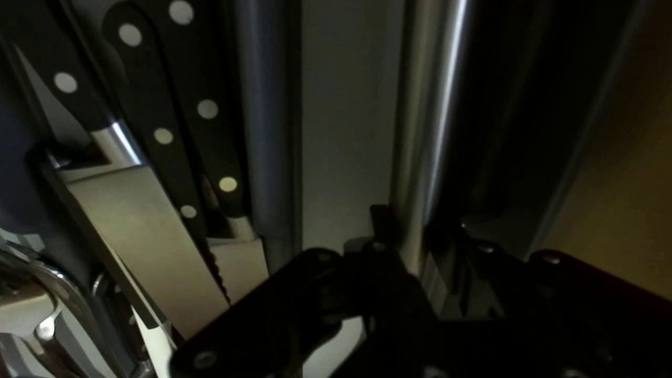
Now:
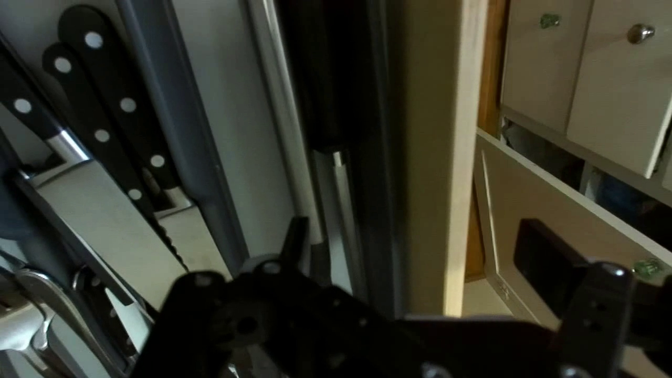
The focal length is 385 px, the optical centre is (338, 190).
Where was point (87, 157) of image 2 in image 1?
[139, 161]
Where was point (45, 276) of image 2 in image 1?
[61, 274]
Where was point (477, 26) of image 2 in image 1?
out of view
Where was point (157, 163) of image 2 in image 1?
[227, 186]
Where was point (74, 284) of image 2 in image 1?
[95, 286]
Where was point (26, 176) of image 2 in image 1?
[56, 164]
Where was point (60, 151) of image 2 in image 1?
[105, 149]
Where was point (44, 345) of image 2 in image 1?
[49, 335]
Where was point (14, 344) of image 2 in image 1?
[16, 329]
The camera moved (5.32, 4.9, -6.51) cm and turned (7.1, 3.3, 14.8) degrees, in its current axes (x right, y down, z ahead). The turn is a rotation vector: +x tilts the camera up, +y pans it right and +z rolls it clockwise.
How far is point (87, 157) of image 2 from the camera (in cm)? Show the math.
Match in image 1: (139, 161)
Lens distortion: small
With the camera's turn undone = (139, 161) rotated by (-7.1, -3.3, -14.8) degrees = (114, 265)
Parallax in y = 265 − 157 = 108 px
Pixels from centre = 265 − 190 = 75 px
Depth = (focal length × move down − pixels from centre × move ahead) / parallax = (385 × 4.9 − 75 × (-6.51)) / 108 = (1886.5 − (-488.25)) / 108 = 2374.75 / 108 = 22.0 cm
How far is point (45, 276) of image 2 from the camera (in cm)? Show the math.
Match in image 1: (61, 274)
Lens distortion: small
With the camera's turn undone = (61, 274) rotated by (-7.1, -3.3, -14.8) degrees = (52, 409)
Parallax in y = 409 − 276 = 133 px
Pixels from centre = 409 − 190 = 219 px
Depth = (focal length × move down − pixels from centre × move ahead) / parallax = (385 × 4.9 − 219 × (-6.51)) / 133 = (1886.5 − (-1425.69)) / 133 = 3312.19 / 133 = 24.9 cm
